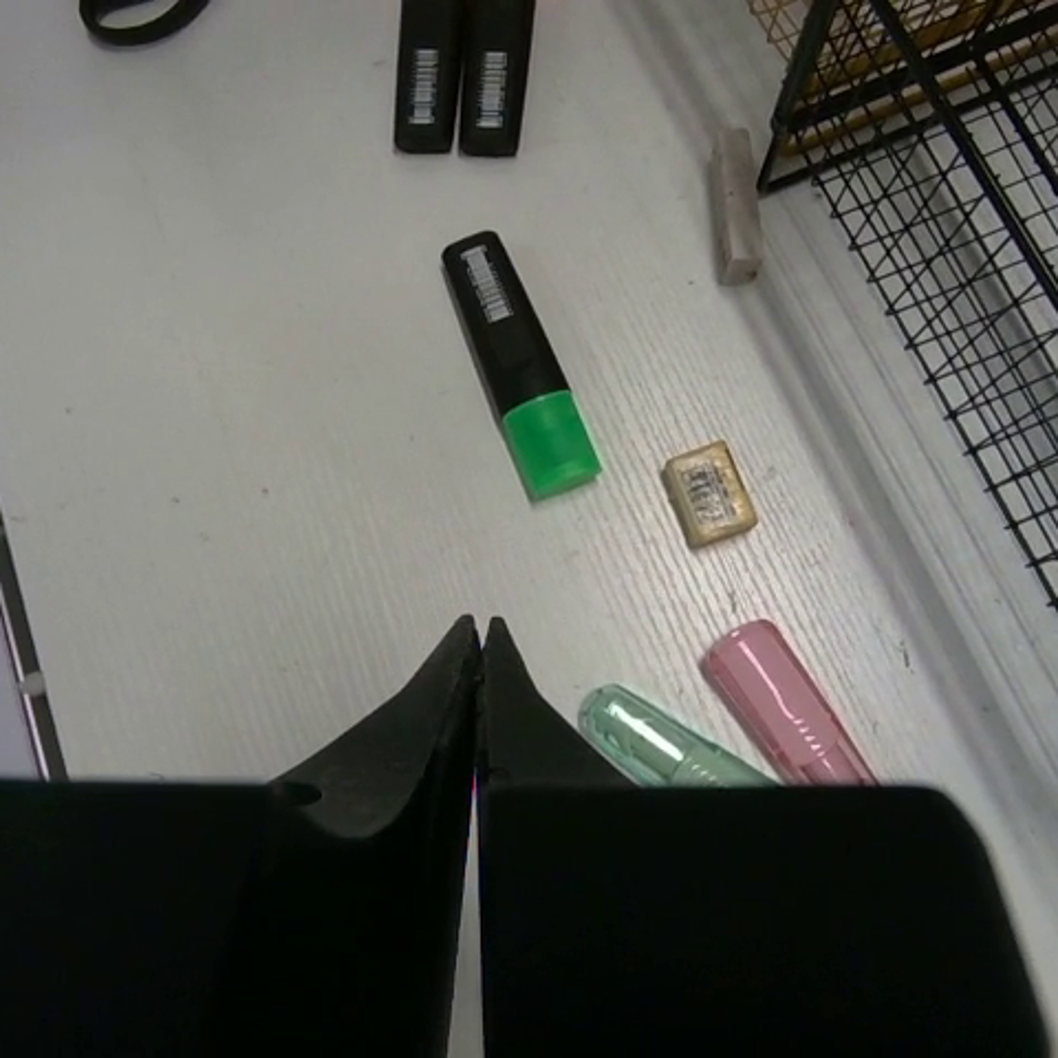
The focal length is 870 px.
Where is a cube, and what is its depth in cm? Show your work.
Pixel: (710, 488)
Edges: (691, 449), (725, 538)
Apparent size = √((725 - 691)² + (538 - 449)²) = 95 px
Physical size ≈ 3.3 cm
Distance = focal length × physical size / apparent size = 870 × 3.3 / 95 = 30.2 cm
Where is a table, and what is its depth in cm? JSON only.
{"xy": [208, 441], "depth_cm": 33.3}
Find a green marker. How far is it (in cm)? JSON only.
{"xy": [521, 364], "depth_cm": 31.2}
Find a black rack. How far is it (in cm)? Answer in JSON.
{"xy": [1045, 265], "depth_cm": 19.9}
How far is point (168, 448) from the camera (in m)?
0.33
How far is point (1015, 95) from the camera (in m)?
0.33
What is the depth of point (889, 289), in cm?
32.2
